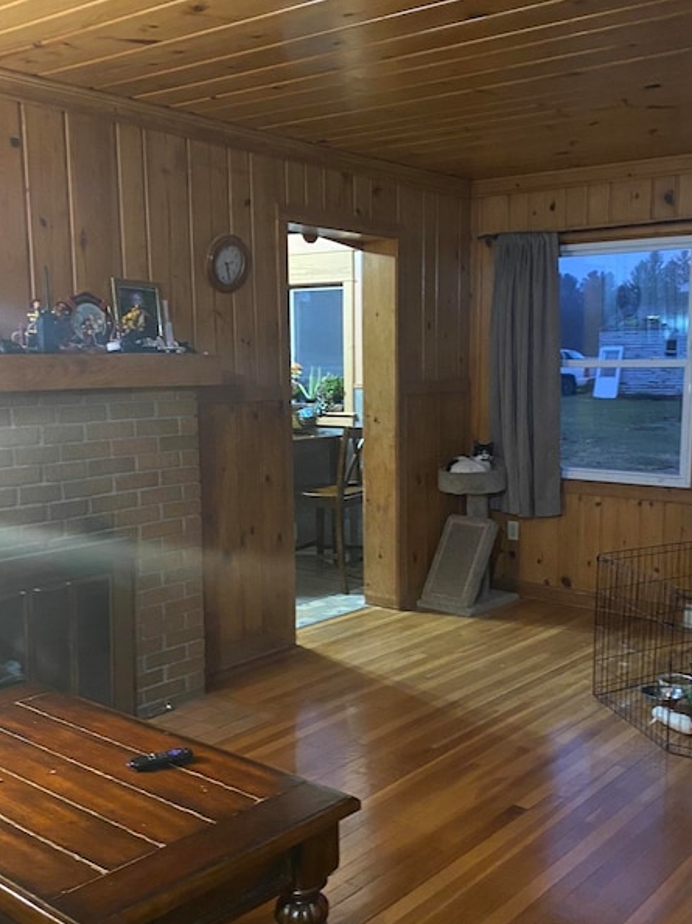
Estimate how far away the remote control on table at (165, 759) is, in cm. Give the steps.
Endpoints: (128, 766), (194, 756)
Actual span ~ 14.7 cm
Apparent span = sqrt((194 - 128)**2 + (766 - 756)**2) = 67 px
Focal length ~ 1010 px
Depth = focal length * actual span / apparent span = 1010 * 14.7 / 67 = 221.6 cm
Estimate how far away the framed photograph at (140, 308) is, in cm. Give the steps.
Endpoints: (134, 280), (134, 345)
Actual span ~ 24.7 cm
Apparent span = 345 - 280 = 65 px
Depth = focal length * actual span / apparent span = 1010 * 24.7 / 65 = 383.8 cm
